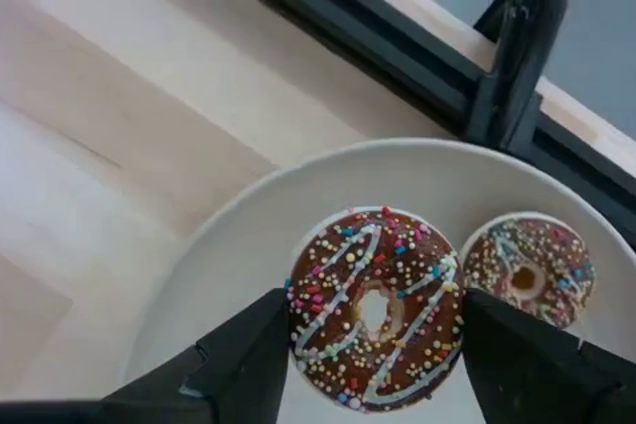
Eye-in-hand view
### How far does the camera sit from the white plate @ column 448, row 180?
16 centimetres

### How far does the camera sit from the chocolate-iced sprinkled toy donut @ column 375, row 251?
10 centimetres

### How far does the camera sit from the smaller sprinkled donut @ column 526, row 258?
15 centimetres

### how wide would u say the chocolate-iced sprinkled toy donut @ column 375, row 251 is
4 centimetres

